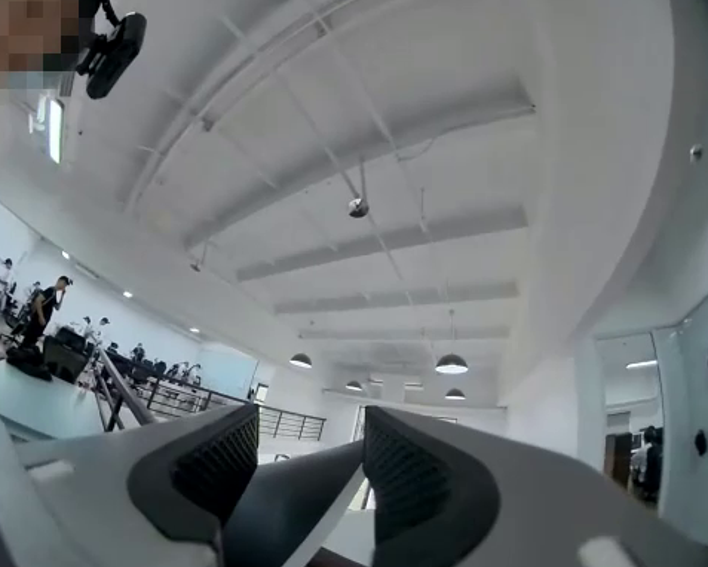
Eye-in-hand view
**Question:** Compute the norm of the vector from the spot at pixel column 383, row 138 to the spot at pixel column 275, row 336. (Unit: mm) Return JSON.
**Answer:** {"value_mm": 5701}

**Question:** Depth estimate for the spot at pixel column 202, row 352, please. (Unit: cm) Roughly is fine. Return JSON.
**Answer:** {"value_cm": 523}

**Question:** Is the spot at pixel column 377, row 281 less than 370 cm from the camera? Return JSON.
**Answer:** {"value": false}

